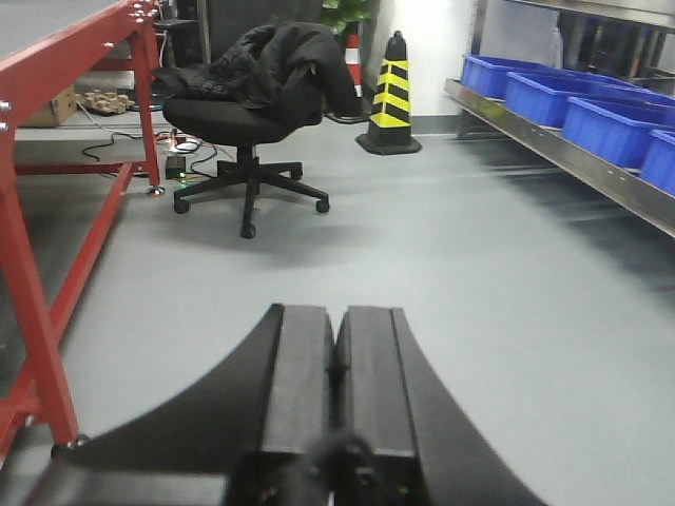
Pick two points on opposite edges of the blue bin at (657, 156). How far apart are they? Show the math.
Physical span ~ 18.9 cm
Opposite edges: (657, 130), (657, 187)
Span in the image = 187 - 130 = 57 px
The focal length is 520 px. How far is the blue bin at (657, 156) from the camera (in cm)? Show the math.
Distance = focal length * physical span / span in the image = 520 * 18.9 / 57 = 172.4 cm
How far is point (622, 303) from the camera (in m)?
1.723
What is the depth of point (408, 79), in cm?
285.8
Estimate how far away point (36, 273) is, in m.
1.025
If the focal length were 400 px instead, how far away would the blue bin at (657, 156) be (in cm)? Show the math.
Distance = focal length * physical span / span in the image = 400 * 18.9 / 57 = 132.6 cm
